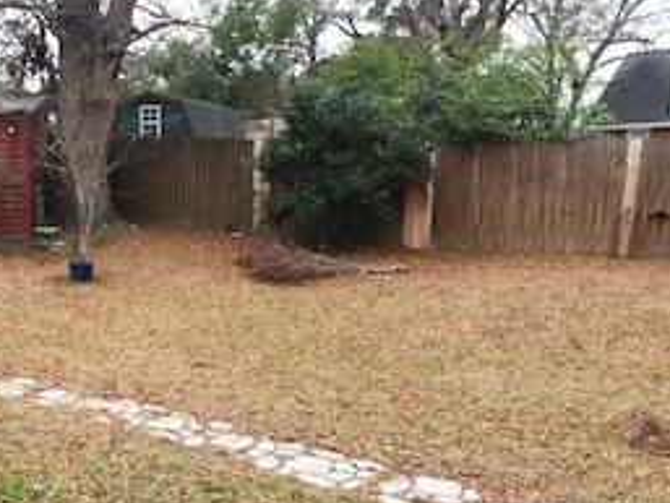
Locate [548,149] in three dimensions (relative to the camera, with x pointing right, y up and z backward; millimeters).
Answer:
(2870, 1368, -11994)

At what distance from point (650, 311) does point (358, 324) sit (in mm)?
2892

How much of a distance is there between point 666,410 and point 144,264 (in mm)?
7772

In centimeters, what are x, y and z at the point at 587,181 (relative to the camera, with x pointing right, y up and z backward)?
(337, 92, -1189)

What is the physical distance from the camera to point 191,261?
38.6ft

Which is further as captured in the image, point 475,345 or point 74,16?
point 74,16

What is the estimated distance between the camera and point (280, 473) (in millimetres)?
4162

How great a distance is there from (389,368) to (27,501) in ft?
11.4

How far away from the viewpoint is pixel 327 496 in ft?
12.7

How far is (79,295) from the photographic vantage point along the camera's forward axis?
920cm

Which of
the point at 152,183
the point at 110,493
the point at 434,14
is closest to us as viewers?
the point at 110,493

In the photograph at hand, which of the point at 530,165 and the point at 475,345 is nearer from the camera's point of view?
the point at 475,345

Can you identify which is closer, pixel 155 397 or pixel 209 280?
pixel 155 397

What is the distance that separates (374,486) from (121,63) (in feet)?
35.7

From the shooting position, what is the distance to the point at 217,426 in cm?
490

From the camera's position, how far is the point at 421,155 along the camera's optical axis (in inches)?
483

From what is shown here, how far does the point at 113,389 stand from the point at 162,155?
10.5 m

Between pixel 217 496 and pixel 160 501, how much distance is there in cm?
28

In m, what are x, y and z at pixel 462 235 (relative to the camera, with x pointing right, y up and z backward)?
(1.82, 0.19, -12.47)

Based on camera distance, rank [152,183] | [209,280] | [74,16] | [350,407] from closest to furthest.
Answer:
1. [350,407]
2. [209,280]
3. [74,16]
4. [152,183]

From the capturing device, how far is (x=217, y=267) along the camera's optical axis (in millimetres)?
11363

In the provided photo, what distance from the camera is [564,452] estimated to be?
473 centimetres

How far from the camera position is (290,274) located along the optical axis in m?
10.1
